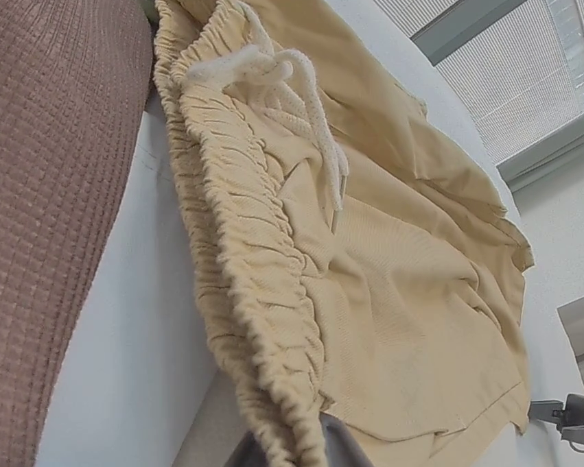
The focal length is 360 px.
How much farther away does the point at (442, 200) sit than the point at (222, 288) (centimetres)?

Approx. 22.4 cm.

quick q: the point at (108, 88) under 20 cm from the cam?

Yes.

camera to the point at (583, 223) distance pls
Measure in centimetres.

Approx. 164.4 cm.

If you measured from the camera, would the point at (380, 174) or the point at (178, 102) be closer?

The point at (178, 102).

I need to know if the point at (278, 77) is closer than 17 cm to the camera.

Yes.

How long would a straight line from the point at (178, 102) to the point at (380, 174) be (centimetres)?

Approx. 14.9 cm.

